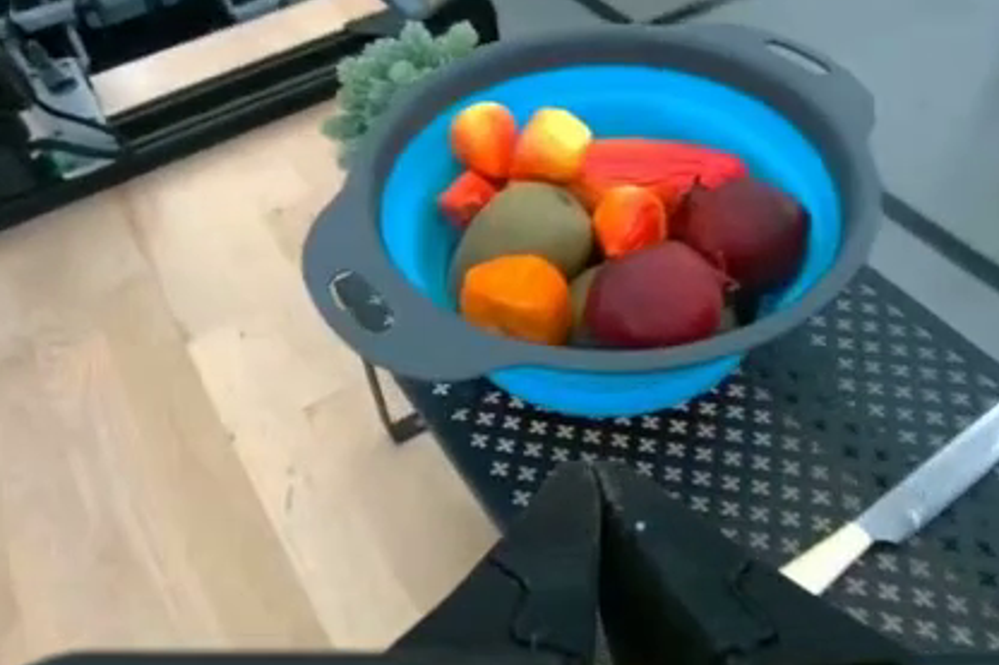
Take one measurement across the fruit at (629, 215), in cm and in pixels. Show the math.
Real span ≈ 2.9 cm
Opposite edges: (594, 229), (662, 204)
Apparent span = √((662 - 594)² + (229 - 204)²) = 72 px
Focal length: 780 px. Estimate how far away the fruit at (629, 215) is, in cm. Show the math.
Distance = focal length · real span / apparent span = 780 · 2.9 / 72 = 31.4 cm
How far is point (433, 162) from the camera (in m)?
0.342
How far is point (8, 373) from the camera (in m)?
0.541
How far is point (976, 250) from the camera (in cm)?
174.3
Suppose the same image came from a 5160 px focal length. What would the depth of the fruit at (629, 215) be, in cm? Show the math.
Distance = focal length · real span / apparent span = 5160 · 2.9 / 72 = 207.8 cm
